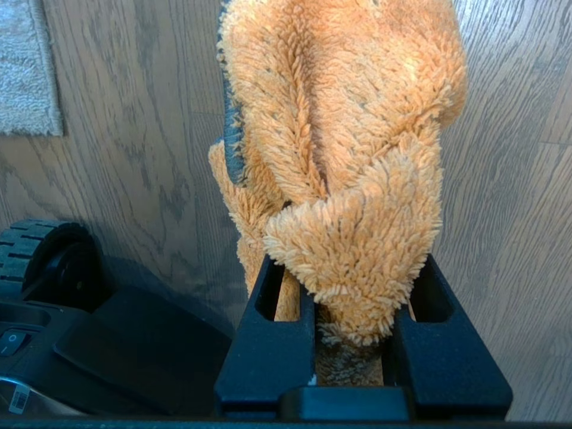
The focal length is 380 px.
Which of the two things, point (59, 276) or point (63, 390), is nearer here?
point (63, 390)

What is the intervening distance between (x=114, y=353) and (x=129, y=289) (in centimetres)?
15.6

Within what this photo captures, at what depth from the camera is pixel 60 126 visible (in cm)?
42.3

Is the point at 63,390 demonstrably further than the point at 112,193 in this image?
No

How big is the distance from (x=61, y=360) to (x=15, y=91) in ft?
0.899

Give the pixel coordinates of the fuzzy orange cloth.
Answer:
[344,120]

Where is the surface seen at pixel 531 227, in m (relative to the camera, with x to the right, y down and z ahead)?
(0.260, 0.014, 0.387)

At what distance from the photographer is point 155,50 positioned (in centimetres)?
37.8

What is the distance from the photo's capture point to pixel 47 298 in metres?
0.422

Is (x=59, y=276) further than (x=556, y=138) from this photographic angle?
Yes

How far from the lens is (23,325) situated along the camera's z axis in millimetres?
343

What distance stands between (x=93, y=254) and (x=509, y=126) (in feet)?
1.627

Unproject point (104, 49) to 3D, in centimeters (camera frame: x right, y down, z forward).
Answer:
(-17.6, -16.0, 38.4)

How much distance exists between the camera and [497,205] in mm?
382

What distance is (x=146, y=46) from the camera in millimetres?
377

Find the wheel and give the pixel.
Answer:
(16, 250)

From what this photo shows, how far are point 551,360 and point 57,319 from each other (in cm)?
55.5

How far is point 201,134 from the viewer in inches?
16.19

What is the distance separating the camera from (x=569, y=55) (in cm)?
31.5
